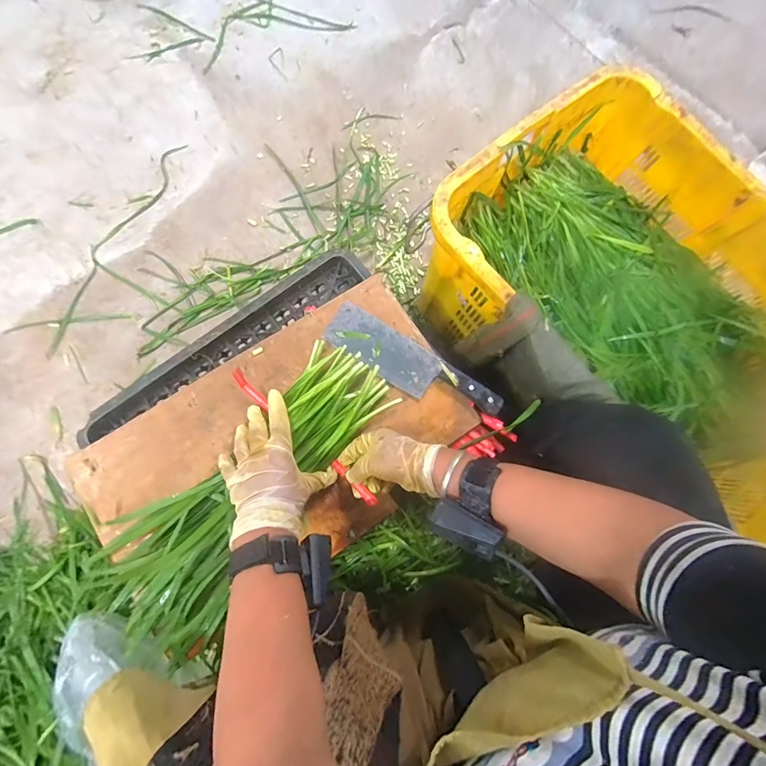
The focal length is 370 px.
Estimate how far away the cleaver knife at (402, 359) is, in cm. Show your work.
Opposite edges: (333, 317), (496, 416)
True span across the line of sight: about 28.1 cm
Span in the image = sqrt((496 - 333)^2 + (416 - 317)^2) = 191 px
Depth = focal length * true span / span in the image = 370 * 28.1 / 191 = 54.4 cm
